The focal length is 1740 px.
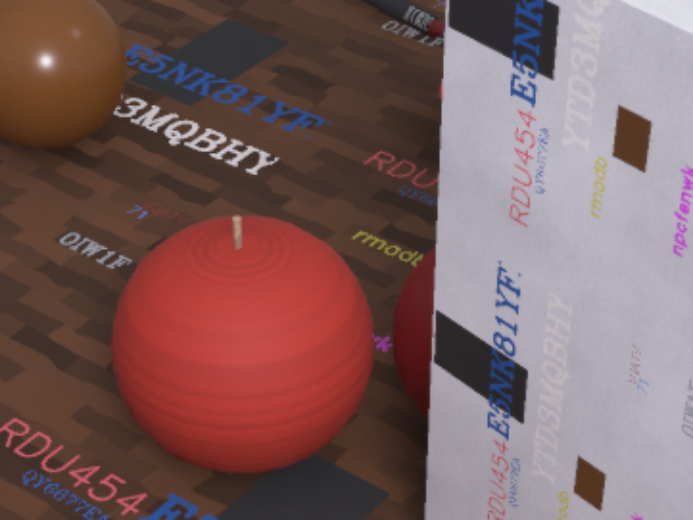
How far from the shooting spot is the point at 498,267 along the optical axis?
0.43 meters

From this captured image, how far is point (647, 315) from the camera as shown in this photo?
1.310 ft

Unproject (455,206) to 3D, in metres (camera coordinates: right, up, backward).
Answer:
(0.027, 0.013, -0.438)

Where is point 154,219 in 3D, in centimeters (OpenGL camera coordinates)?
(-7.5, 1.6, -67.6)

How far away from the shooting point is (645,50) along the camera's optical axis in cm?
36.7

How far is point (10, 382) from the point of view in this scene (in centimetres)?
59.7

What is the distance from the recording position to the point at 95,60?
682 mm

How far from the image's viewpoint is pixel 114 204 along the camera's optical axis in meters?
0.69

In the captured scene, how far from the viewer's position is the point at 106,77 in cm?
68.8

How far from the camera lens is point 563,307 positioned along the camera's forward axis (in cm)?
42.1

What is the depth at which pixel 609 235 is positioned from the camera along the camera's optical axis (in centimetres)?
39.8
